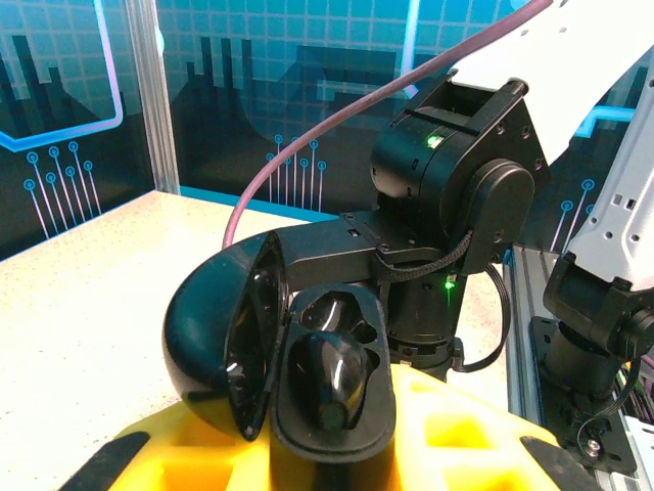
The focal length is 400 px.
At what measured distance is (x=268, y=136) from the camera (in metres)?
0.779

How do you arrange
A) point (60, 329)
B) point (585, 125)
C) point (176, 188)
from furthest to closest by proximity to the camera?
1. point (176, 188)
2. point (585, 125)
3. point (60, 329)

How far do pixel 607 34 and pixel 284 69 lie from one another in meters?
0.598

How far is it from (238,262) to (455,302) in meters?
0.186

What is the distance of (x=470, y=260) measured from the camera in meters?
0.195

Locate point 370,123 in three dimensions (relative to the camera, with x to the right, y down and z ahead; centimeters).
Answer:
(7.6, -21.3, 69.8)

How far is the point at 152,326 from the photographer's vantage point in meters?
0.475

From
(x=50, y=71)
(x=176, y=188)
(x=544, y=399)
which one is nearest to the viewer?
(x=544, y=399)

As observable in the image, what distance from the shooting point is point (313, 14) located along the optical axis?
0.652 m

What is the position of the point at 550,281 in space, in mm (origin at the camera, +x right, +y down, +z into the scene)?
(214, 35, 379)

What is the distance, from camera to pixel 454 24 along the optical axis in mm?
591

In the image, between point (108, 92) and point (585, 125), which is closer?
point (585, 125)

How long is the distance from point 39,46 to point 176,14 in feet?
0.788

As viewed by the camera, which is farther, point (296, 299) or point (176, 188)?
point (176, 188)

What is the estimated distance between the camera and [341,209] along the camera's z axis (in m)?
0.792

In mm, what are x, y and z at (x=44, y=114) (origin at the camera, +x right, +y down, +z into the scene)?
(-450, -208, 627)

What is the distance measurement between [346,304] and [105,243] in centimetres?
66.1

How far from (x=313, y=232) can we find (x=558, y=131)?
13.4cm

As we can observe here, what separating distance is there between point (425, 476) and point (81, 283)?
60.5 cm

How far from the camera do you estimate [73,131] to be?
0.678 metres

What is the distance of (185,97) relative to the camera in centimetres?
80.1

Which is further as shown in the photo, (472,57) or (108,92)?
(108,92)

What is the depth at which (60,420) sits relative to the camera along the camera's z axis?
359mm
